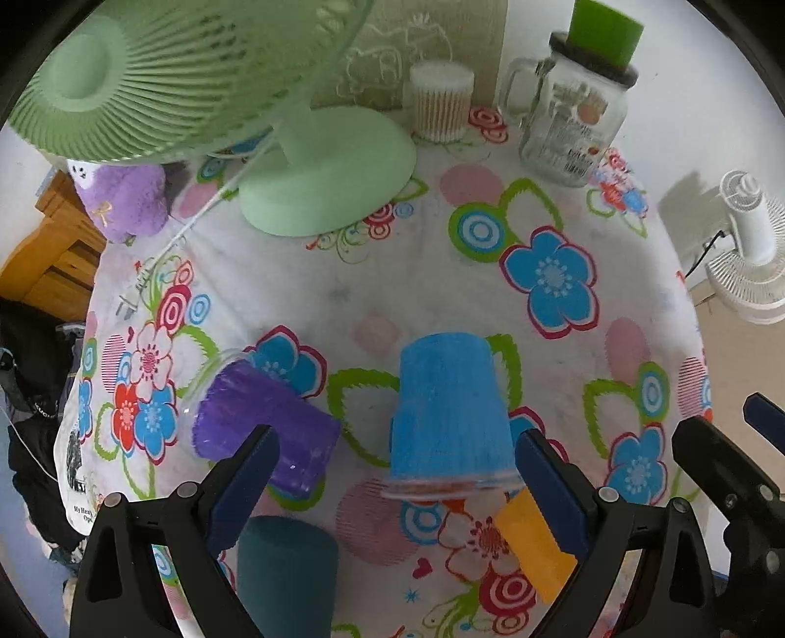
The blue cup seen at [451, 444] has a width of 5.8 cm.
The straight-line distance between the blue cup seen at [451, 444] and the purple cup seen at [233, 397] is 11.0 cm.
